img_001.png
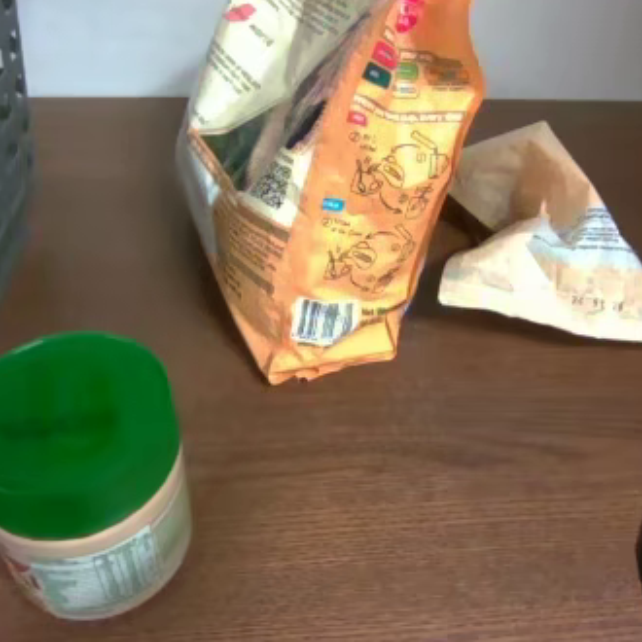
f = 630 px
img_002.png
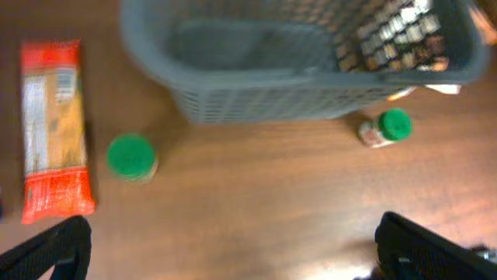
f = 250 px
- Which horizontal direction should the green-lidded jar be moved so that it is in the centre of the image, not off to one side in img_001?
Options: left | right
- right
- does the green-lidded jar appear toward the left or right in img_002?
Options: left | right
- left
